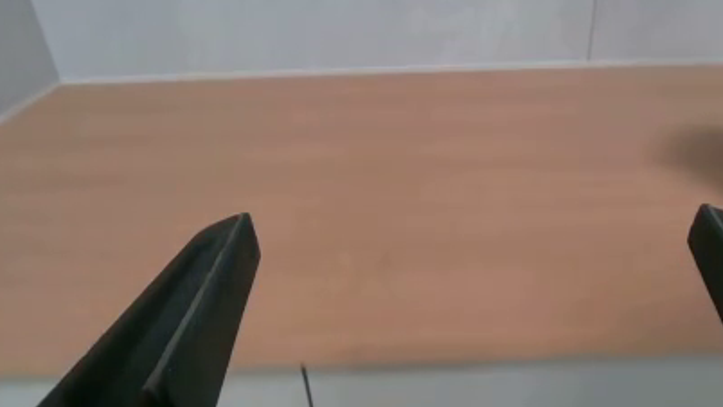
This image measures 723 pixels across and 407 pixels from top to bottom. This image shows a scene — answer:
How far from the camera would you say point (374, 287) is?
39.8cm

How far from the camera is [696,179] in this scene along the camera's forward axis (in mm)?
504

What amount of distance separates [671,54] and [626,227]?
0.529 m

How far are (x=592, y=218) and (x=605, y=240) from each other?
0.108ft

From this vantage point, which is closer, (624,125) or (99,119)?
(624,125)

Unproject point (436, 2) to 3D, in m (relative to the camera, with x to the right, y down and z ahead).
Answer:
(0.106, -0.277, 0.826)

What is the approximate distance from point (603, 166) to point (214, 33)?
1.904 ft

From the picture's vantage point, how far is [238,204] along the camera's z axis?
1.722 ft

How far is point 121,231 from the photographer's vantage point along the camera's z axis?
0.499 metres

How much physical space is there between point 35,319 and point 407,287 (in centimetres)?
24.6

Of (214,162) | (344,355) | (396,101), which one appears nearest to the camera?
(344,355)

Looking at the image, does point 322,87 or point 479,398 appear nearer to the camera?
point 479,398

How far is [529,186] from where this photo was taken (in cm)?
51.4

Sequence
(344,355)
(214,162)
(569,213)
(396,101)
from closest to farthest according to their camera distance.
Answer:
(344,355) → (569,213) → (214,162) → (396,101)

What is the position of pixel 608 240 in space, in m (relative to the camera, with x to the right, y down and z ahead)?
(0.189, 0.028, 0.424)

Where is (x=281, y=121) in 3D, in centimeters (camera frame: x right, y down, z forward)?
(-9.1, -9.5, 71.5)

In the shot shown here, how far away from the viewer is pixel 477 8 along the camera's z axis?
2.708 ft

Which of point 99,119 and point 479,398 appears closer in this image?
point 479,398

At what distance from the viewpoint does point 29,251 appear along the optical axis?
0.485 meters

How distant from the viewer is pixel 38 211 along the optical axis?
21.45 inches

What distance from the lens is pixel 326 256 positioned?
43.8 cm

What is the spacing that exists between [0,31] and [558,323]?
29.56 inches

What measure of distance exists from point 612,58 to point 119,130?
0.677 m
